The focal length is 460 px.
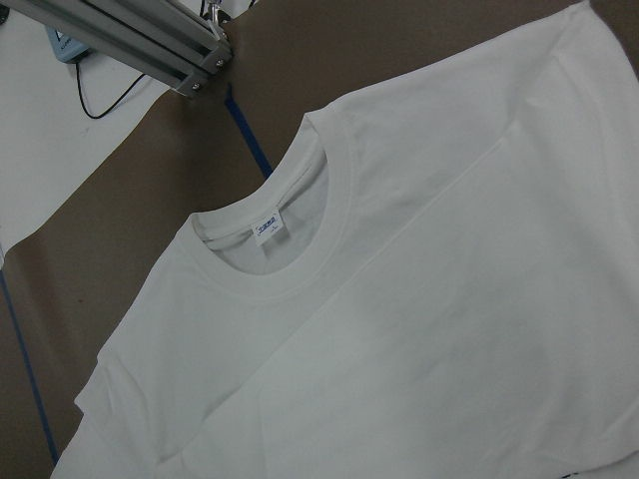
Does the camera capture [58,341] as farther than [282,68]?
Yes

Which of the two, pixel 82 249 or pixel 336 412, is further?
pixel 82 249

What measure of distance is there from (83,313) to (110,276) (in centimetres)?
5.9

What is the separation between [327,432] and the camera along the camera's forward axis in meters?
0.362

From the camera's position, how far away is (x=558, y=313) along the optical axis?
0.297 meters

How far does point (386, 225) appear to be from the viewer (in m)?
0.355

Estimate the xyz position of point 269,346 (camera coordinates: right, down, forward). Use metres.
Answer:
(-0.044, 0.093, 0.396)

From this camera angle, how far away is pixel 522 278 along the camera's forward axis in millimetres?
308

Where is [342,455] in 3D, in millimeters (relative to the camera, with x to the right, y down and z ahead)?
(17, 167, 355)

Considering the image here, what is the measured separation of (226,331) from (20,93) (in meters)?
0.665

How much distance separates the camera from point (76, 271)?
525 millimetres

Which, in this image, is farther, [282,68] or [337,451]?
[282,68]

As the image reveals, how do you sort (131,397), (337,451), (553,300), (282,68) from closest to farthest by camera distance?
1. (553,300)
2. (337,451)
3. (282,68)
4. (131,397)

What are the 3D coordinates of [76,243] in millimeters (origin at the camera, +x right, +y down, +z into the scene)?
(-280, 7, 528)

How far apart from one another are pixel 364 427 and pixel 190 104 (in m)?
0.340

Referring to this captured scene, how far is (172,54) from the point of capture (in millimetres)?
398

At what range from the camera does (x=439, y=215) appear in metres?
0.337

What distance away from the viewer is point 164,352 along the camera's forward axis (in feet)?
1.483

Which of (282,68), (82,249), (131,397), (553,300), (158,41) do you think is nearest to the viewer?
(553,300)

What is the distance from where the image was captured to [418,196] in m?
0.346

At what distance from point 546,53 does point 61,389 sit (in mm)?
577

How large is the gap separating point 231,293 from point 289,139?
148 mm

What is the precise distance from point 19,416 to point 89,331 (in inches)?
6.47
